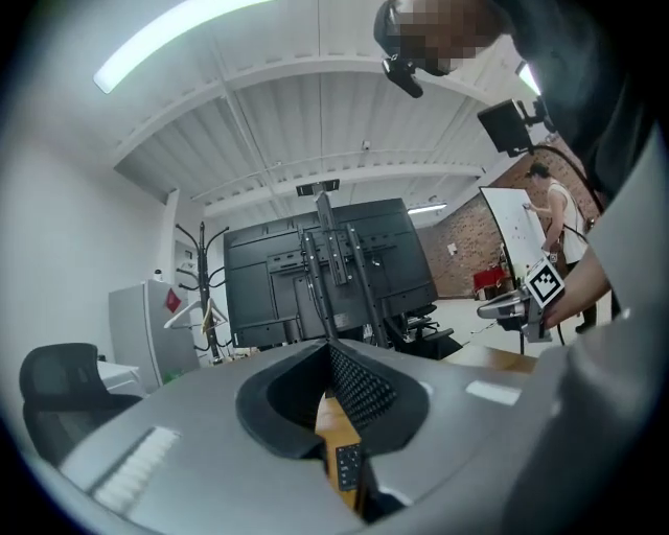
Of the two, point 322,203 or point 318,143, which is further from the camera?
point 318,143

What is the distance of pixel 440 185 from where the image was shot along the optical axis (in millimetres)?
2716

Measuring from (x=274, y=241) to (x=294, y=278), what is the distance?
244 mm

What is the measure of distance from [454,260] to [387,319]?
3.974 m

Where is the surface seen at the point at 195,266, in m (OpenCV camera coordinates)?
(-1.679, 0.009, 1.610)

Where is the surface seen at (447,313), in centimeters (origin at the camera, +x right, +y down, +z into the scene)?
(260.5, 107.0, 298.1)

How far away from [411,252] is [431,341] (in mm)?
747

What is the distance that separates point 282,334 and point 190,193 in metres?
2.347

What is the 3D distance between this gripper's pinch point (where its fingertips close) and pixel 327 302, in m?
0.560

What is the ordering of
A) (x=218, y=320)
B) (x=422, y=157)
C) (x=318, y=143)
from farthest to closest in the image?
1. (x=422, y=157)
2. (x=318, y=143)
3. (x=218, y=320)

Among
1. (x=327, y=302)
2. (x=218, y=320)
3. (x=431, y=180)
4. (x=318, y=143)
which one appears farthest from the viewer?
(x=431, y=180)

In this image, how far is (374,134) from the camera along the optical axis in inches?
62.17

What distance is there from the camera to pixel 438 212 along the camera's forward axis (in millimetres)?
3879

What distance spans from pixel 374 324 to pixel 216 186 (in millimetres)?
2448

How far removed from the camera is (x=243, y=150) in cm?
140.3

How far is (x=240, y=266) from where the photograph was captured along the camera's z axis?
814 mm

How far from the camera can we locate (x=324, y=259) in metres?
0.737

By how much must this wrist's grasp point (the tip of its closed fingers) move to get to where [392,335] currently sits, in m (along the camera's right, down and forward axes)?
(0.510, 0.538, 1.113)

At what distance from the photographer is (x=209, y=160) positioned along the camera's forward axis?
1.327 meters

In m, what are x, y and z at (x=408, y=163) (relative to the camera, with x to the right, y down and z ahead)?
(1.273, -1.706, 2.191)

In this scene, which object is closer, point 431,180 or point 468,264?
point 431,180

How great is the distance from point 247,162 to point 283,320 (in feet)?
6.259

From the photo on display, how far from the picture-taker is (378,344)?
2.048 ft

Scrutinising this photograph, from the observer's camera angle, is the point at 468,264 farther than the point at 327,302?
Yes

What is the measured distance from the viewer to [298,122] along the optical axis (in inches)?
50.20

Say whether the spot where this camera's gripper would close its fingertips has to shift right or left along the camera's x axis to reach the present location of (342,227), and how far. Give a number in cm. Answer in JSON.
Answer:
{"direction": "right", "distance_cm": 5.1}

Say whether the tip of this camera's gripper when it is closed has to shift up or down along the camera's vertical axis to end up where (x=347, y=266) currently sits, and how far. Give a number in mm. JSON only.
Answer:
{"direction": "up", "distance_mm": 50}
